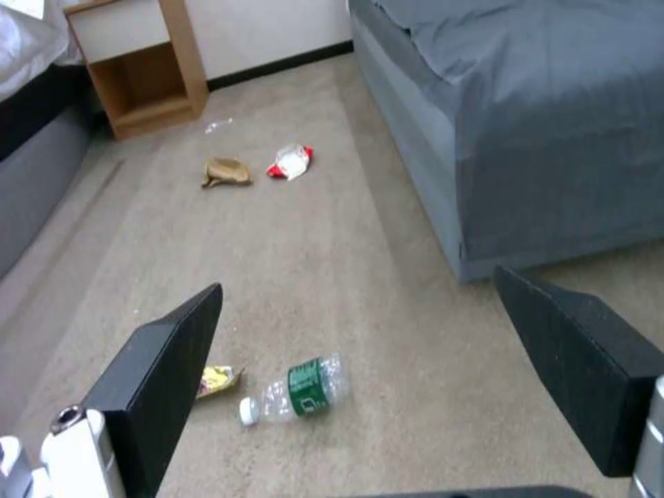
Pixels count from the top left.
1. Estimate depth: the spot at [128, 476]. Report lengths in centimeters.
approx. 7.4 cm
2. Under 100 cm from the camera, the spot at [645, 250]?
yes
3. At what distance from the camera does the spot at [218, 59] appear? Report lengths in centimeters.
approx. 181.0 cm
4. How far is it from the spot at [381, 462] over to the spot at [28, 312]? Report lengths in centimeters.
approx. 93.7 cm
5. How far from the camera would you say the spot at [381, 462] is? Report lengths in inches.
approx. 19.2 in
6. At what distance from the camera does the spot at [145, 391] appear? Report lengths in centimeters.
approx. 7.6 cm
